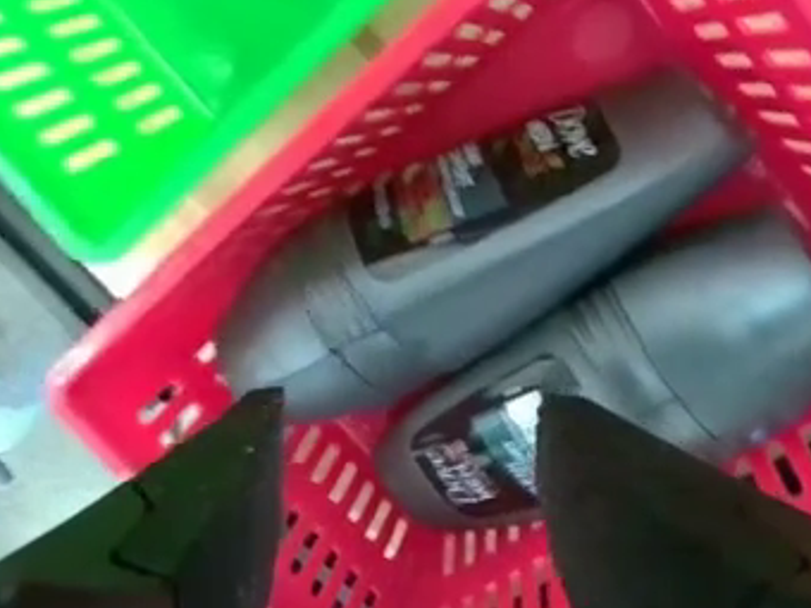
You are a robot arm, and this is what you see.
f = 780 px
Q: How long would the label @ column 456, row 196 be if I held it up to a ruler? [cm]
A: Approx. 4.9 centimetres.
Q: What's the distance from my viewpoint to the label @ column 456, row 196? [cm]
A: Approx. 14.4 centimetres.
